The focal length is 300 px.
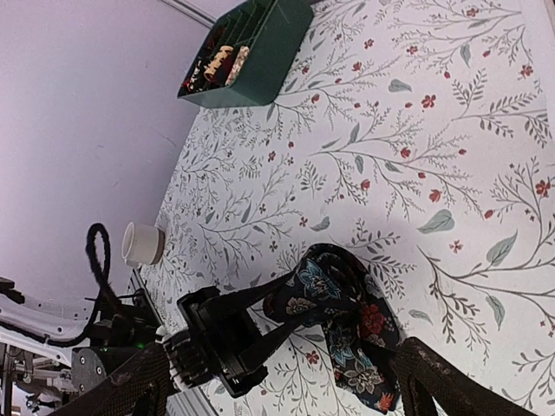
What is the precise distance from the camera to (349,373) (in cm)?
22.3

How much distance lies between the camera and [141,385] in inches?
2.83

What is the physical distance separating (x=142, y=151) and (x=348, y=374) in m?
0.725

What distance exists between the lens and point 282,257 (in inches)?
13.96

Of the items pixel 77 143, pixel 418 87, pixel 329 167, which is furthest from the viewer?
pixel 77 143

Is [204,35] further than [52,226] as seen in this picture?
Yes

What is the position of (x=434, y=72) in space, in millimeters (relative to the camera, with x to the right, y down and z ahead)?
(165, -141, 260)

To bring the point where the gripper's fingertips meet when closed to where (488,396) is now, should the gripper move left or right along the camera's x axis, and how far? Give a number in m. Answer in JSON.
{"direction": "right", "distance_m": 0.051}

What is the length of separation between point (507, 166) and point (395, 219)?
0.114 m

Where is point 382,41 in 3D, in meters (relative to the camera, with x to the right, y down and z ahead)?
(0.134, -0.212, 0.325)

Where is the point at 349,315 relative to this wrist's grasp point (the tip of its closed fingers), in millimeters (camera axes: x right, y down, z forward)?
(61, 44, 149)

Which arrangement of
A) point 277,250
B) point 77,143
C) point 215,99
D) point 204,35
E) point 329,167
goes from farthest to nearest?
point 204,35, point 77,143, point 215,99, point 277,250, point 329,167

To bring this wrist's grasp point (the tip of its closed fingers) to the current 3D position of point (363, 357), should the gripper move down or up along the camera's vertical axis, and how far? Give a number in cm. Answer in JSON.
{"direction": "down", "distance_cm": 7.4}

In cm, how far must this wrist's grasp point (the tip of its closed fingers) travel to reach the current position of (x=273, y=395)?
26.5

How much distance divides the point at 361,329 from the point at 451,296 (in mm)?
83

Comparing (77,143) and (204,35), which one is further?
(204,35)

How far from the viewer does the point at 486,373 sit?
0.157 metres

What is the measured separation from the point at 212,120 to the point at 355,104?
392mm

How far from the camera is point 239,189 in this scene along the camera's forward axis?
46.6cm

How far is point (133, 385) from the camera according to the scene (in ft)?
0.219

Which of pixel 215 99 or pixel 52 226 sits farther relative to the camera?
pixel 52 226

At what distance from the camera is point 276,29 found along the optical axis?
0.420 metres

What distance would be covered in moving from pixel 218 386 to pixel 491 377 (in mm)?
353

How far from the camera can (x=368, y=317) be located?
0.237 m

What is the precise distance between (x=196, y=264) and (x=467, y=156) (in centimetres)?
44.8

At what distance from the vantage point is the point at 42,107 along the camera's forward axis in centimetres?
53.6

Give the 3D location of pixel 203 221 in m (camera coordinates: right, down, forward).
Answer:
(-0.137, 0.028, 0.528)
